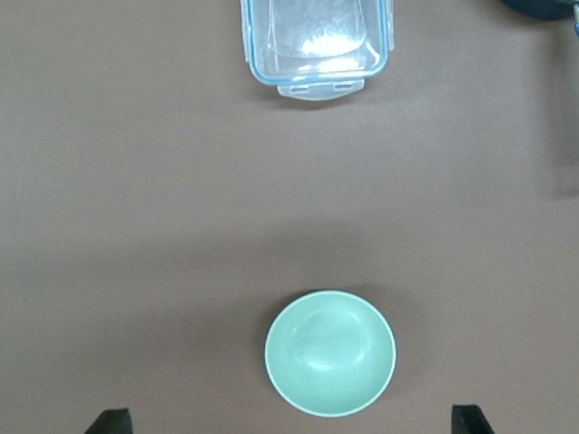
**So how far away from us is point (x=480, y=267) in this picture?
A. 11 inches B. 3 inches C. 23 inches D. 5 inches**
C

**Along the viewing direction, how far away is point (x=278, y=223)?
A. 16 inches B. 24 inches**
B

**Give me the depth of point (x=441, y=240).
A. 23 inches B. 36 inches**
A

**Distance between point (x=251, y=151) and point (x=434, y=94) please
A. 16 inches B. 8 inches**
B

**What is the distance between the camera and point (x=251, y=151)?
A. 23 inches B. 43 inches C. 13 inches**
A

